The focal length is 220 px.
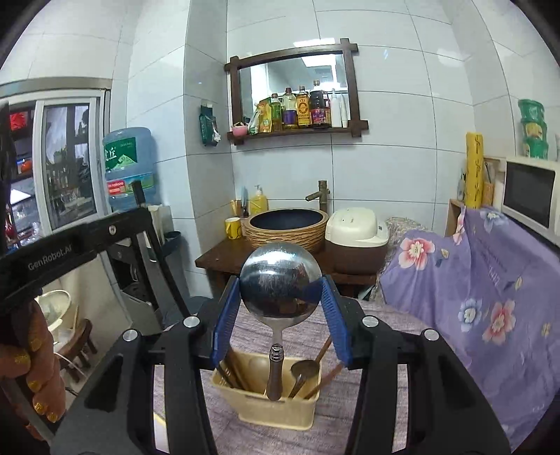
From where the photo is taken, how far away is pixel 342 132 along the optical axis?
102.5 cm

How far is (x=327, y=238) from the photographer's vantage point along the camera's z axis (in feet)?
2.50

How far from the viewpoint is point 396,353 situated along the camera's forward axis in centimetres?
5.8

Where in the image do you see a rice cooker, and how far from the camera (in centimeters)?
(357, 234), 67.8 centimeters

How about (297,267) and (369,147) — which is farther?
(369,147)

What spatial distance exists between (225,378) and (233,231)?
3.223 feet

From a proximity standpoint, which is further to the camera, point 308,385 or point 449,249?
point 449,249

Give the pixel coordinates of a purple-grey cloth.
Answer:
(402, 411)

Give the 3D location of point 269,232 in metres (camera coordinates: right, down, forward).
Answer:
(-0.043, 0.026, 0.833)

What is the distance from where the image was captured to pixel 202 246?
1.03 m

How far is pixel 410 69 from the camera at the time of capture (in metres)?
0.78

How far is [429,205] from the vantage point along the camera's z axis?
990mm

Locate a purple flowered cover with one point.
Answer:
(472,280)

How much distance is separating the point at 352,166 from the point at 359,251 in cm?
57.0

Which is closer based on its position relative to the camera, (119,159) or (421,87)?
(119,159)

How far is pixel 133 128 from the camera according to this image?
0.73 metres

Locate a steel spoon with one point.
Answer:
(280,280)

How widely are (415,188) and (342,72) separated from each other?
29.44 inches

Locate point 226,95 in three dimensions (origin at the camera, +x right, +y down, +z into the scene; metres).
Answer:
(-0.333, -0.800, 1.119)

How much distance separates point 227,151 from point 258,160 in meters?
0.20

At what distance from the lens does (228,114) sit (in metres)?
1.17
